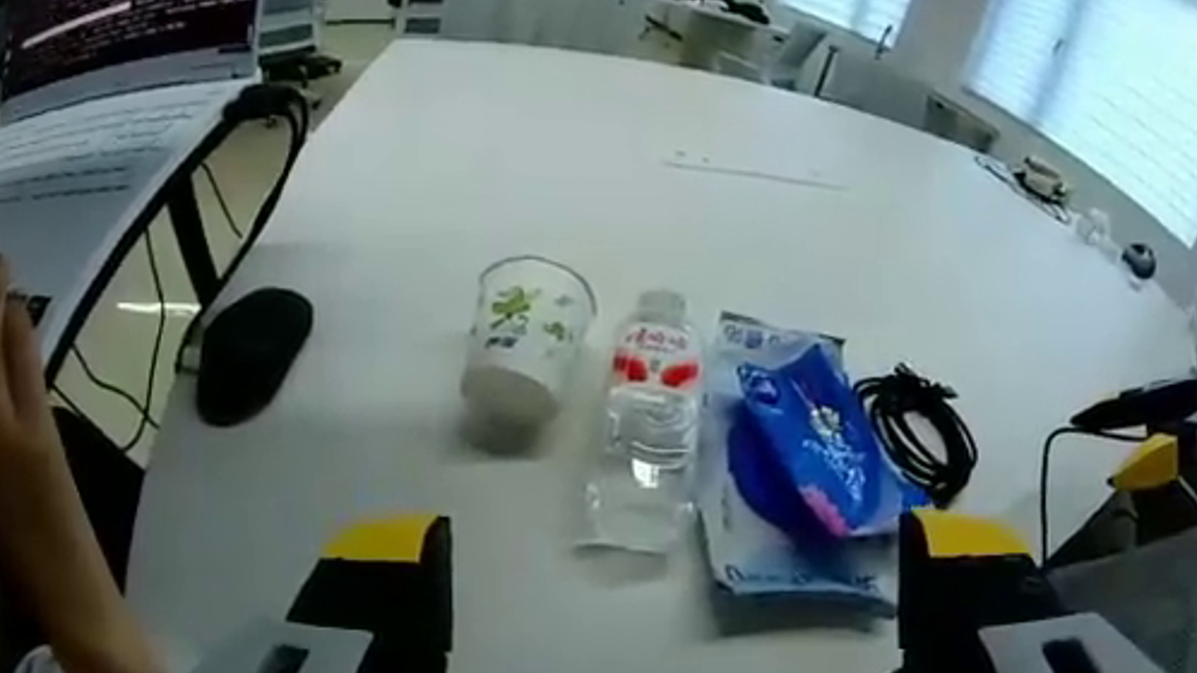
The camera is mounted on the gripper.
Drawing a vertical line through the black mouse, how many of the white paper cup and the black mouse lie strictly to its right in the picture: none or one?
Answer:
One
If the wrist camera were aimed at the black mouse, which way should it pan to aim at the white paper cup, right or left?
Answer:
Right
